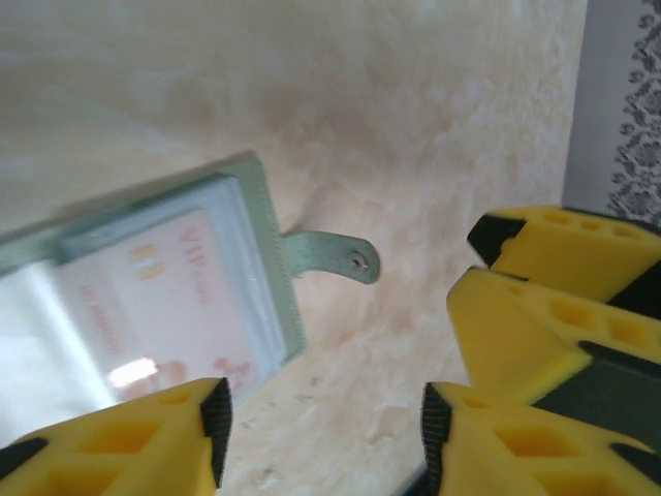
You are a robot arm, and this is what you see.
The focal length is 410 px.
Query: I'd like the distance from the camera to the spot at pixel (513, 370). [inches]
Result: Approximately 4.0 inches
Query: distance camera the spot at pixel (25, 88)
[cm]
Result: Approximately 11.9 centimeters
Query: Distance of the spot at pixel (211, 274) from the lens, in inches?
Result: Approximately 6.6 inches
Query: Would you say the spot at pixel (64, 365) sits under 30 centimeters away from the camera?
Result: Yes
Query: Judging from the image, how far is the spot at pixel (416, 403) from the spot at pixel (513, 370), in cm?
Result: Approximately 24.5 centimeters
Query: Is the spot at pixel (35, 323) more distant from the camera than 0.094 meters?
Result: Yes
